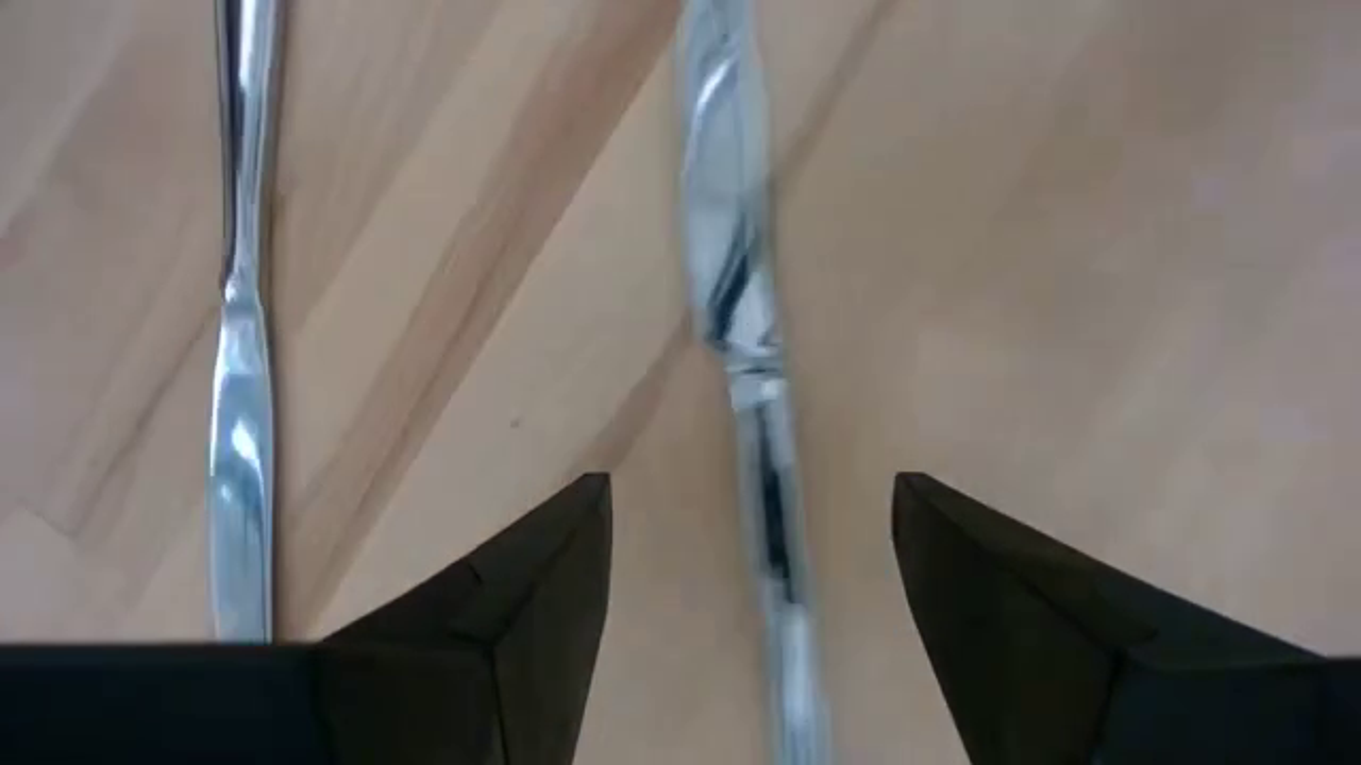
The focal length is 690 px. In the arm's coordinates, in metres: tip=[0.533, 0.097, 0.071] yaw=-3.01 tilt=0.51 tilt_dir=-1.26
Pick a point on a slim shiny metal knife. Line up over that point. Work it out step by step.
Slim shiny metal knife: at (743, 404)
Spot straight below the gripper: (751, 499)
Gap right in the image ~ -0.002 m
Gap up in the image ~ 0.023 m
Image right, in the arm's axes = (cos(yaw), sin(yaw)) = (cos(-3.01), sin(-3.01)) = (-0.991, -0.131)
Image up, in the arm's axes = (-sin(yaw), cos(yaw)) = (0.131, -0.991)
Move = gap right * image right + gap up * image up = -0.002 * (-0.991, -0.131) + 0.023 * (0.131, -0.991) = (0.005, -0.023) m
New position = tip + move = (0.533, 0.097) + (0.005, -0.023) = (0.538, 0.074) m
Length of the move = sqrt(0.005**2 + (-0.023)**2) = 0.024 m
Lined up before the move (within 0.02 m)? 0.024 >= 0.02, so no
